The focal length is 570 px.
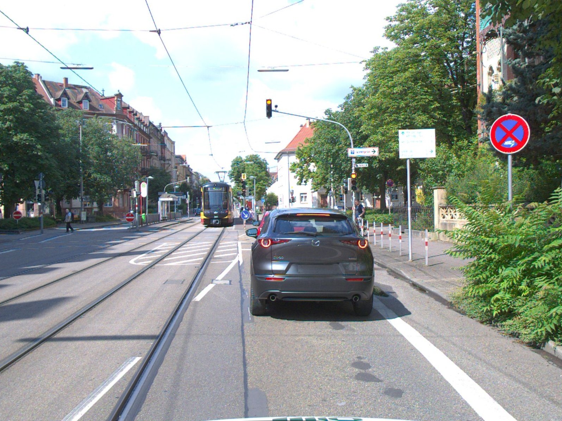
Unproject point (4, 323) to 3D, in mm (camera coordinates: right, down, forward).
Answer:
(-3774, 1480, 7793)

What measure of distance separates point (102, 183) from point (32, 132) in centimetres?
1820

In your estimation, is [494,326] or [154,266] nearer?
[494,326]

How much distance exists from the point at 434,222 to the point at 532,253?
16041 millimetres

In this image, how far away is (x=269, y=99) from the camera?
1069 inches

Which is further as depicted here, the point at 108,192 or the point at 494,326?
the point at 108,192

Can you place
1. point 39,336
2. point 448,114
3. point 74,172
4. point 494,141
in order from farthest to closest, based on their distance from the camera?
point 74,172, point 448,114, point 494,141, point 39,336

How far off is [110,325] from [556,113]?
22.0ft

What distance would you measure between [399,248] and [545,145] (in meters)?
8.71

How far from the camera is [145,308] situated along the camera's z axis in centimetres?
872

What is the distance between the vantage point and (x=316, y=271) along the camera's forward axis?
769cm

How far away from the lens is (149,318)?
7.93 meters

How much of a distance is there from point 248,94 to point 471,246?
13621 millimetres

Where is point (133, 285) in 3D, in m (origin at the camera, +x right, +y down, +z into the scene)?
(-2.99, 1.45, 11.57)

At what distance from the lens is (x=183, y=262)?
1609 cm

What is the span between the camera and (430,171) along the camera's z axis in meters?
24.0

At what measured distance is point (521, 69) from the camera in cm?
1386

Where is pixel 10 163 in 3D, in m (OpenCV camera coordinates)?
(-21.77, -3.62, 45.85)

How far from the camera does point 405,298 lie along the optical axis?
1015 centimetres

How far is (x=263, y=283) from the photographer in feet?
25.3

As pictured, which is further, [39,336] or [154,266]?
[154,266]

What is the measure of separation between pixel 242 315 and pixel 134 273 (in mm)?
6187

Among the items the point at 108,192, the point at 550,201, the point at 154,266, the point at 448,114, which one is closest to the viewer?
the point at 550,201
